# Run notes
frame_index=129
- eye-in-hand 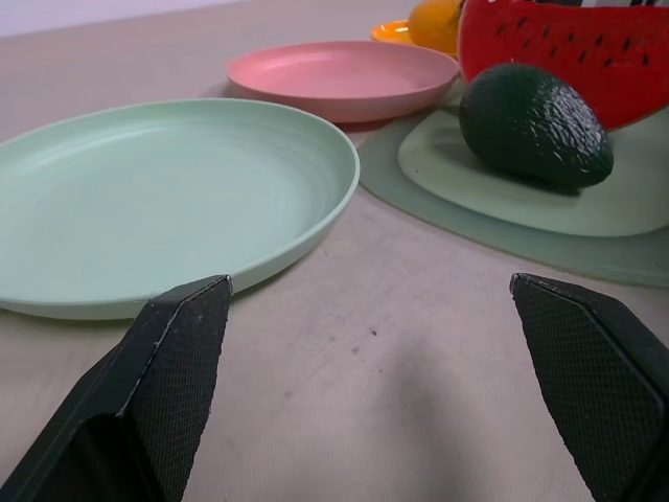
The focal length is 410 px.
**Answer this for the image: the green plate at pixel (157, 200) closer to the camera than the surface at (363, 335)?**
No.

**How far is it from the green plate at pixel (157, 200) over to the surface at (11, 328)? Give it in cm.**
8.9 centimetres.

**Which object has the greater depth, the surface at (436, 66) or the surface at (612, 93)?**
The surface at (436, 66).

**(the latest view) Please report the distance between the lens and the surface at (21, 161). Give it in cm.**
22.4 centimetres.

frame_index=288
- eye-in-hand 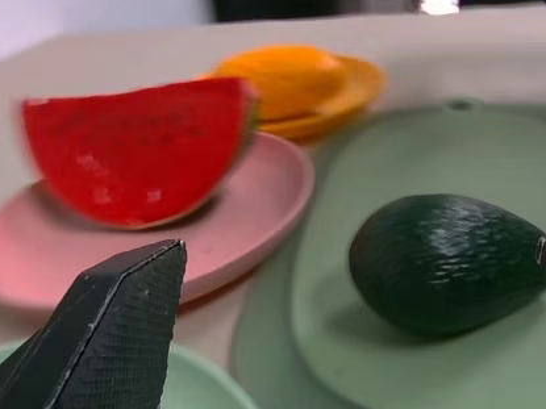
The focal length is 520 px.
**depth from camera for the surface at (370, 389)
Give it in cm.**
18.8 centimetres.

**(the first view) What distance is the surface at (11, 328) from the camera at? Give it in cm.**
15.0 centimetres.

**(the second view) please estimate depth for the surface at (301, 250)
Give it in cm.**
26.3 centimetres.

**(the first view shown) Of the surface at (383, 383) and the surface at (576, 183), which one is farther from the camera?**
The surface at (576, 183).

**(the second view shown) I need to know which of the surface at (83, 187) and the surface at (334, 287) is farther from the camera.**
The surface at (83, 187).

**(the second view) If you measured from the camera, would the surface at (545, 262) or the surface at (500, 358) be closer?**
The surface at (545, 262).

